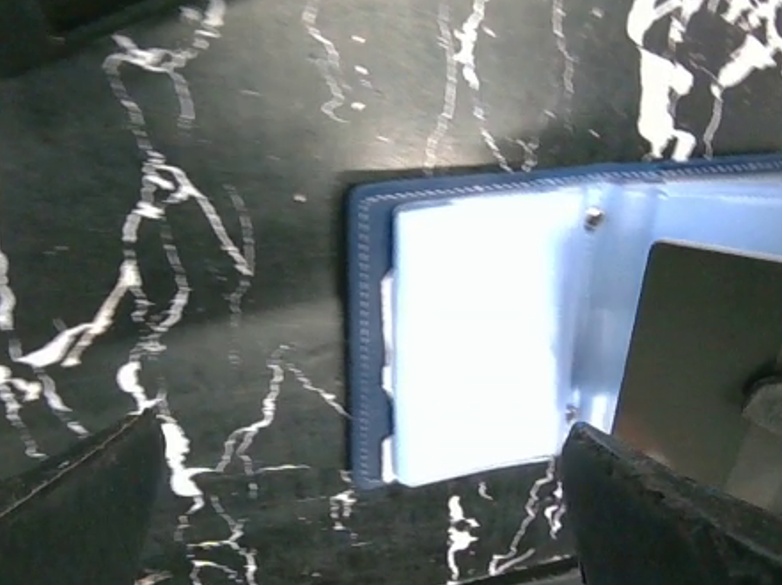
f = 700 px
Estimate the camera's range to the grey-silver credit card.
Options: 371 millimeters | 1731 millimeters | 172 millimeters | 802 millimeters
172 millimeters
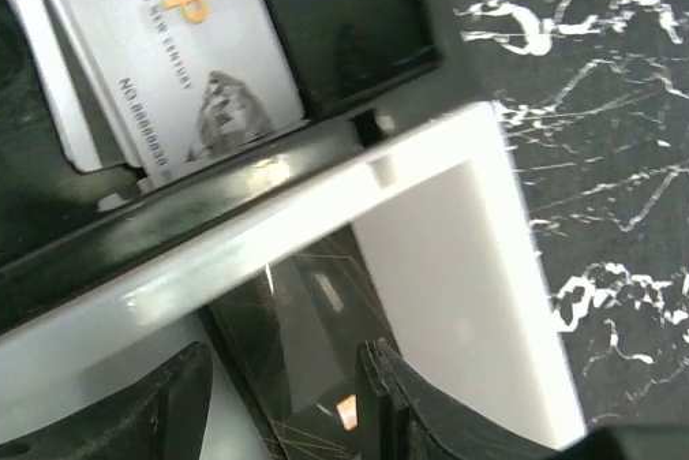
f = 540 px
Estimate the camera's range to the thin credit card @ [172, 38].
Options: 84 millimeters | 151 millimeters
151 millimeters
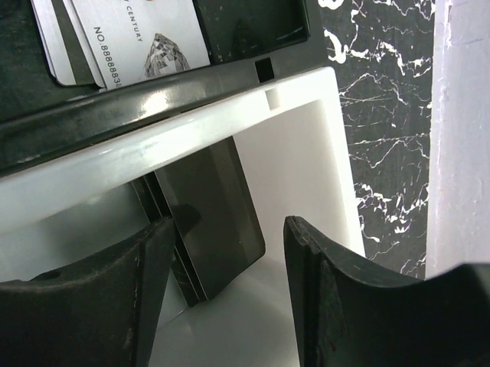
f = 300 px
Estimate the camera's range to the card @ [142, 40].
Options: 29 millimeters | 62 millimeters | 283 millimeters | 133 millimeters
133 millimeters
